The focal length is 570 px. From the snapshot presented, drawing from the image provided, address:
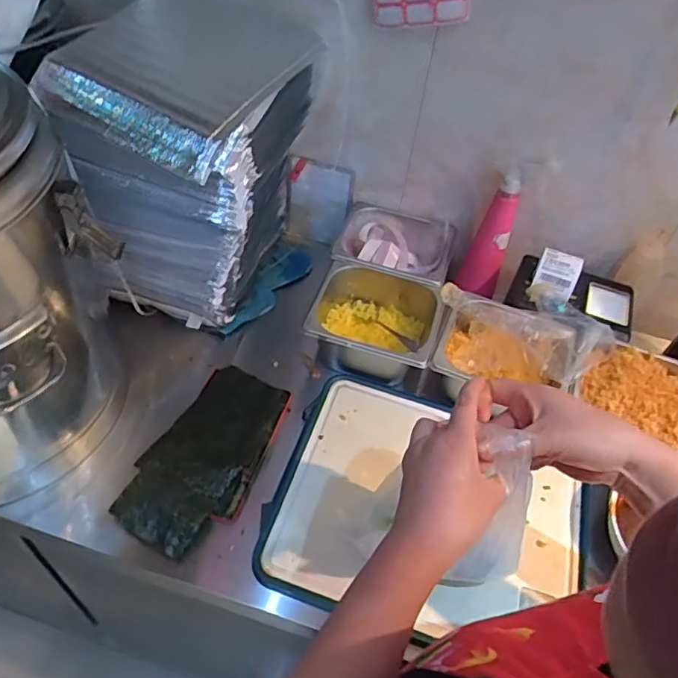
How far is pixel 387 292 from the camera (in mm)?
874

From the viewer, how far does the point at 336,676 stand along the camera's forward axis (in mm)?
351

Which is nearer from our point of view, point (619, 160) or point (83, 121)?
point (83, 121)

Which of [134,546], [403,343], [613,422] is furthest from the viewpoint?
[403,343]

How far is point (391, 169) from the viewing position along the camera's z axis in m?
0.925

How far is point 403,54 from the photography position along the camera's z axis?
778mm

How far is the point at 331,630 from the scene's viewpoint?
374 mm

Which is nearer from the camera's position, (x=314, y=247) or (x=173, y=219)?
(x=173, y=219)

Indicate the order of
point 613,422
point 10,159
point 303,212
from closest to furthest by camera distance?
point 613,422 < point 10,159 < point 303,212

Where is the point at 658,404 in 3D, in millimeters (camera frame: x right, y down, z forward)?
(416, 86, 742)

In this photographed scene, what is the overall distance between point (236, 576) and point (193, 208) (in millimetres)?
428

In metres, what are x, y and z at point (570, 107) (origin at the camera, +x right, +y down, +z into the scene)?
(0.297, -0.297, 0.742)

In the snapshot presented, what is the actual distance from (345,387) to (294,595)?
11.15 inches

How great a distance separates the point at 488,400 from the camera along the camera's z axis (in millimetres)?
484

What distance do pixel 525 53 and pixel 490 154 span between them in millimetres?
137

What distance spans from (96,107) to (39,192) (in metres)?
0.181

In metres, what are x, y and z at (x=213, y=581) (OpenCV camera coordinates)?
(-0.138, 0.267, 0.616)

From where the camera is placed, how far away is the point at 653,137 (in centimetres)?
76.4

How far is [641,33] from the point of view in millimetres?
670

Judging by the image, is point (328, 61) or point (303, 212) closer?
point (328, 61)

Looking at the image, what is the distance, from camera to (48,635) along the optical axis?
123.4 centimetres

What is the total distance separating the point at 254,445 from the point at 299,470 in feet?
0.210

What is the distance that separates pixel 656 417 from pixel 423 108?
533mm
